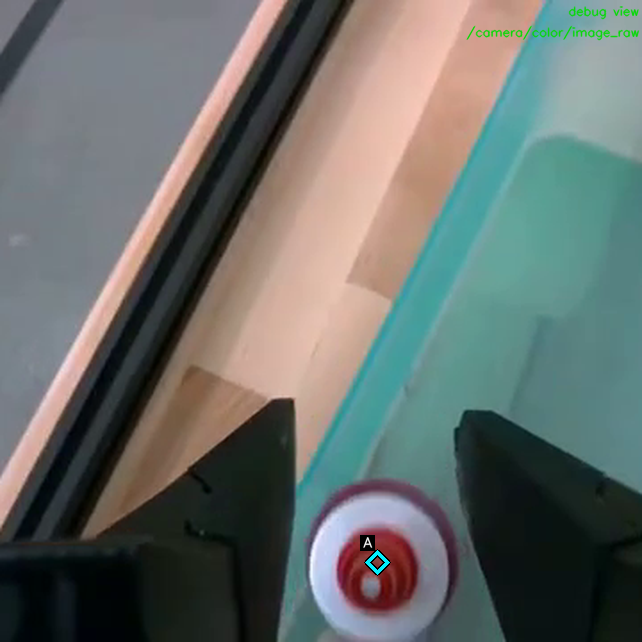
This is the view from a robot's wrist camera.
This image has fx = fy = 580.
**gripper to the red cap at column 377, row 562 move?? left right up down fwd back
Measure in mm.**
1 to the left, 21 down, 12 back

